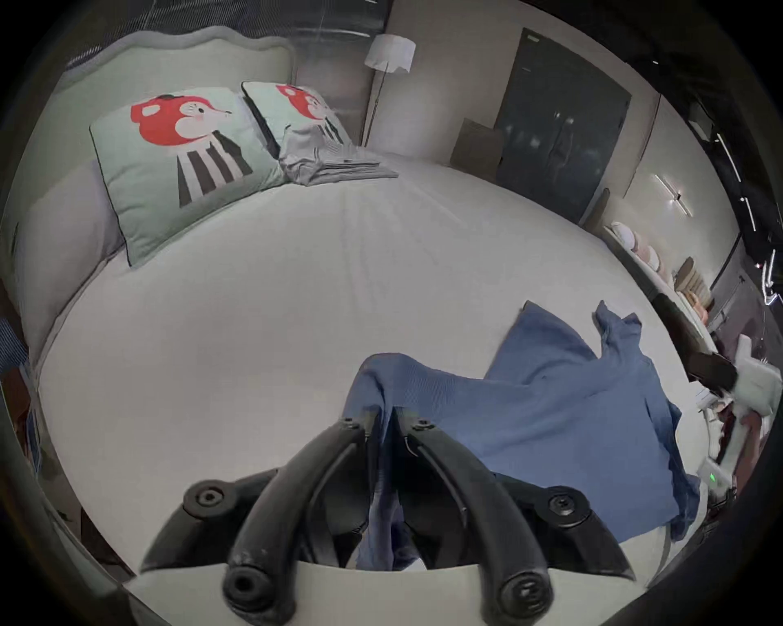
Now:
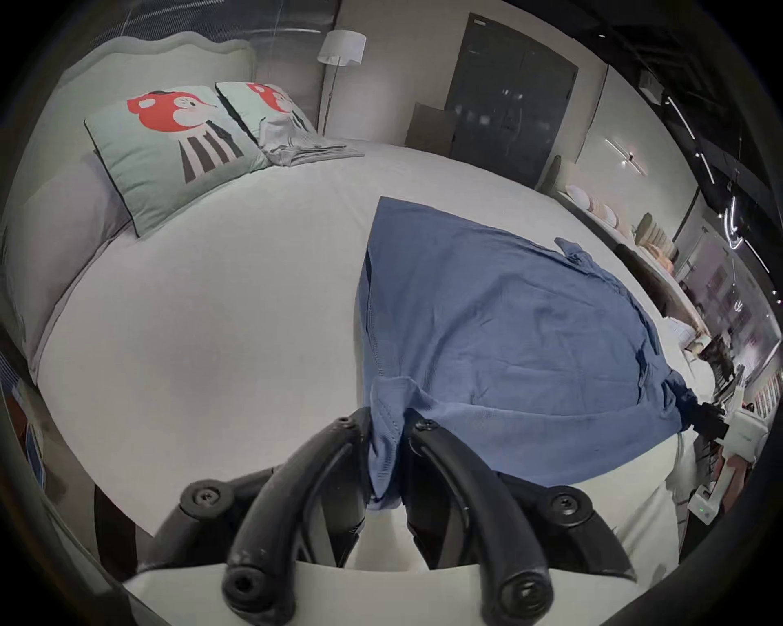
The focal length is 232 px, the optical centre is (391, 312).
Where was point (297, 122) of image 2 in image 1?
[330, 130]
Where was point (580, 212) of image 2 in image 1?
[623, 253]
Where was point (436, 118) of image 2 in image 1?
[484, 136]
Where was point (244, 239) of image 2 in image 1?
[217, 301]
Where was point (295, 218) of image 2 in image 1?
[280, 273]
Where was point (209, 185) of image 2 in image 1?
[208, 208]
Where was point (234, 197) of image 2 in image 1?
[230, 227]
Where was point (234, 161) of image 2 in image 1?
[241, 180]
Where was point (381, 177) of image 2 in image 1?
[408, 210]
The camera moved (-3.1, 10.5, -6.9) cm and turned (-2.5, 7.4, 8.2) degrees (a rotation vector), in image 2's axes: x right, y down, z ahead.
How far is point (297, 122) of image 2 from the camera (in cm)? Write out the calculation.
Match in image 1: (330, 130)
Lens distortion: too large to triangulate
Depth ≈ 67.3 cm
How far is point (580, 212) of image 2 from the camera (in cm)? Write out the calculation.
Match in image 1: (623, 253)
Lens distortion: too large to triangulate
Depth ≈ 178.5 cm
